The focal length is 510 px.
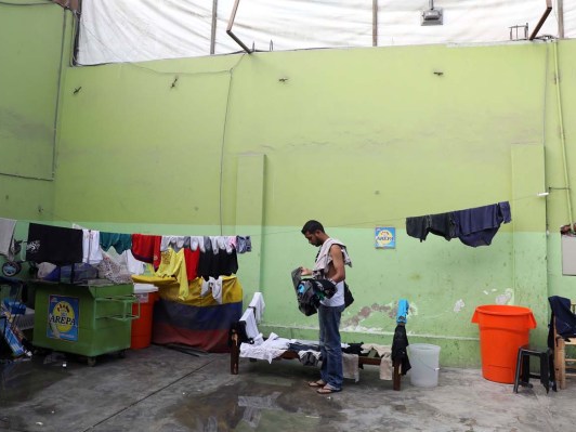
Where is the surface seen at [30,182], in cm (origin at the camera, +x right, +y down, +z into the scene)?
(-445, -58, 863)

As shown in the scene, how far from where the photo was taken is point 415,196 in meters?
7.65

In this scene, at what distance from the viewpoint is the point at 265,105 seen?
8273 millimetres

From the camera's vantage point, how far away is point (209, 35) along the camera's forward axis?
881 cm

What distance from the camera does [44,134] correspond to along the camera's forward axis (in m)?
8.88

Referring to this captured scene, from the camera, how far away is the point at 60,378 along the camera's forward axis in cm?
609

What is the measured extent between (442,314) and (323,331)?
2.33 metres

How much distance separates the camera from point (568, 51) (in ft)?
24.5

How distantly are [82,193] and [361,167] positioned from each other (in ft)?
16.2

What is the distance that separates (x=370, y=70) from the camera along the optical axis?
26.1 feet

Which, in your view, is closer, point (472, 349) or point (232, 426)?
point (232, 426)

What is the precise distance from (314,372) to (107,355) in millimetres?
2953

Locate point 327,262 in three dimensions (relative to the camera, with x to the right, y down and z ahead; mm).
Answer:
(452, 535, 5870)

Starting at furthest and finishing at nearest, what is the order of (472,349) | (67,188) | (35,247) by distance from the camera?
(67,188) > (472,349) > (35,247)

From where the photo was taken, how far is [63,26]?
30.2 feet

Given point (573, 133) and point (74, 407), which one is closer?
point (74, 407)

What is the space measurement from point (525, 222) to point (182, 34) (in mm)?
6407

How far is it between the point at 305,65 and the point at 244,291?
375 cm

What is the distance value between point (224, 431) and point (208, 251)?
286 centimetres

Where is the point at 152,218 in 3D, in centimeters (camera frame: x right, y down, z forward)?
(-231, 4, 856)

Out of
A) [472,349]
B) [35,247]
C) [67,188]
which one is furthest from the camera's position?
[67,188]

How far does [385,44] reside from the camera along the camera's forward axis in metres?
8.25

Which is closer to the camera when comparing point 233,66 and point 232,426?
point 232,426
